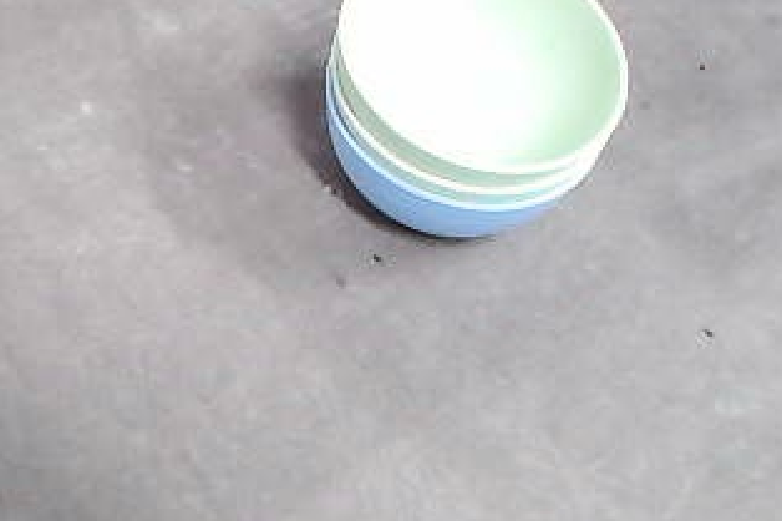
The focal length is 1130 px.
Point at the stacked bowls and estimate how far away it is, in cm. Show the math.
Pixel: (476, 86)
Edges: (325, 87), (628, 87)
Size in pixels = 628 - 325 = 303 px
True size ~ 14.8 cm
Depth = focal length * true size / size in pixels = 1130 * 14.8 / 303 = 55.2 cm
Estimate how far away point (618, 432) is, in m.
0.527
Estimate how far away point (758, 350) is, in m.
0.565
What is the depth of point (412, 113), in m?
0.588
